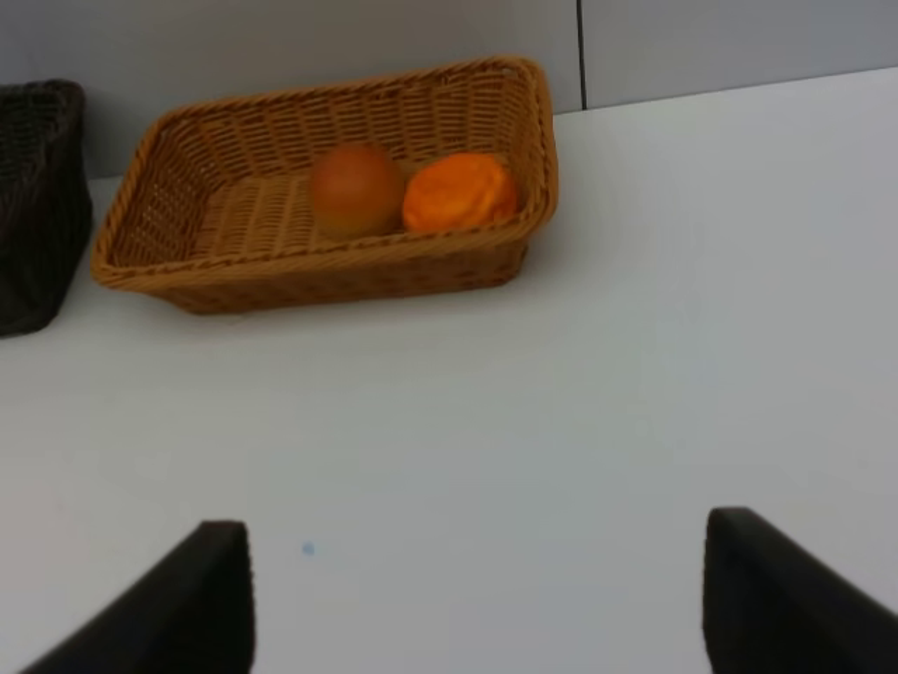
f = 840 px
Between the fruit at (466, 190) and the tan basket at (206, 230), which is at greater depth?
The tan basket.
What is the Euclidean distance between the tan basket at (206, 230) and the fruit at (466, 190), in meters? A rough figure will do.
0.22 meters.
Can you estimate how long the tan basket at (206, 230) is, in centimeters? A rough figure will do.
29 centimeters.
